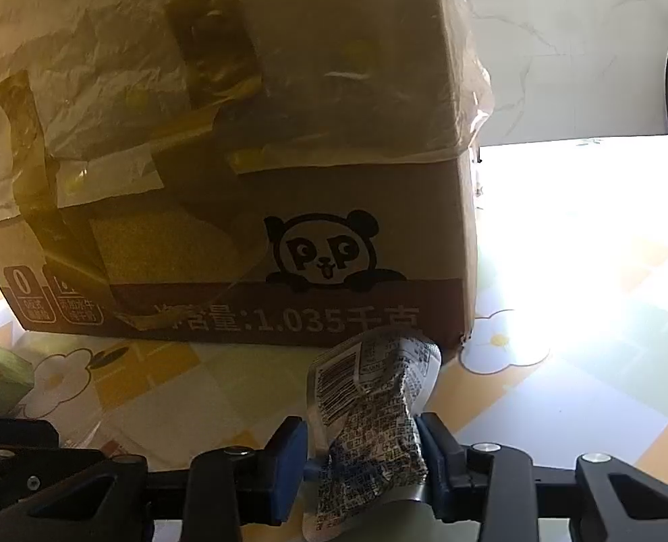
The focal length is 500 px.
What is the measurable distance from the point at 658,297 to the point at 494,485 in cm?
17.7

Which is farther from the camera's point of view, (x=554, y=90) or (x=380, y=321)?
(x=554, y=90)

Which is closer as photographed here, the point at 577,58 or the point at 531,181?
the point at 531,181

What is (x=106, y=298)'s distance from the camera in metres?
0.245

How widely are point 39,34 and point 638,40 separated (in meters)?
1.671

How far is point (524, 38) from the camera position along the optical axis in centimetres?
138.6

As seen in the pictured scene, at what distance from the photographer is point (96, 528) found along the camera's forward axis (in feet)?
0.196

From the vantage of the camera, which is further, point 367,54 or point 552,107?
point 552,107

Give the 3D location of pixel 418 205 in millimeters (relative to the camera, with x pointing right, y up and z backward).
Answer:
(29, 23, -172)

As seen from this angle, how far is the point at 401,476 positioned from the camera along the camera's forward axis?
111 mm

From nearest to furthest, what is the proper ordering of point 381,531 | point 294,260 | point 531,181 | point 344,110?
point 381,531
point 344,110
point 294,260
point 531,181

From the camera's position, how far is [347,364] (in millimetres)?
140

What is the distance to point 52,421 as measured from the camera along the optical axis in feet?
0.738

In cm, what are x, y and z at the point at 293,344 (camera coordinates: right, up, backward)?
(-1.9, -3.3, -22.6)

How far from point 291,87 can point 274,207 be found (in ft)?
0.155

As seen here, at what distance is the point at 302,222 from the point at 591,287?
0.140 metres

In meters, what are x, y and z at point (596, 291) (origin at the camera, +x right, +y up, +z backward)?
(0.124, -0.009, -0.214)

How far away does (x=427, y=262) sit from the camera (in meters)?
0.185

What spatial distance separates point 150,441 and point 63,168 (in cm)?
12.7

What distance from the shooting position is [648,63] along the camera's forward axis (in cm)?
128.5

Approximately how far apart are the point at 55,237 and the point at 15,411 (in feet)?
0.349

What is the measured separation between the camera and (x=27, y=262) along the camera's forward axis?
0.252 m

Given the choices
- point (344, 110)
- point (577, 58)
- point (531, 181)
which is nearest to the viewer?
point (344, 110)
